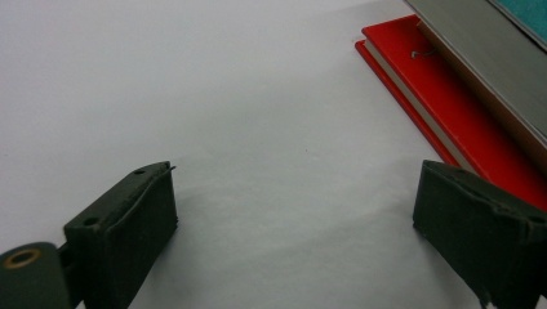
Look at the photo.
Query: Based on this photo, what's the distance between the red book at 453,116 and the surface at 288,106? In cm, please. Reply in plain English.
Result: The 3D distance between the red book at 453,116 and the surface at 288,106 comes to 6.5 centimetres.
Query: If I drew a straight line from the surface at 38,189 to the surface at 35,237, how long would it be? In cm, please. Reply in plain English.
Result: Straight-line distance, the surface at 38,189 to the surface at 35,237: 1.8 centimetres.
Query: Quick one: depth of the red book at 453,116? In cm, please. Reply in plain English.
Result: From where the picture was taken, the red book at 453,116 is about 10.7 centimetres away.
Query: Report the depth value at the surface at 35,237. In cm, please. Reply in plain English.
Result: The surface at 35,237 appears at a camera distance of 9.5 centimetres.
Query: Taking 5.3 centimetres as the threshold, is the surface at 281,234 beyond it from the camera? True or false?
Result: true
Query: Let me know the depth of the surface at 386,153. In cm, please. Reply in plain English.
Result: The image puts the surface at 386,153 at a depth of 11.1 centimetres.
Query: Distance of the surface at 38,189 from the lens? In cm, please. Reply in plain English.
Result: Looking through the camera, the surface at 38,189 is about 10.3 centimetres away.
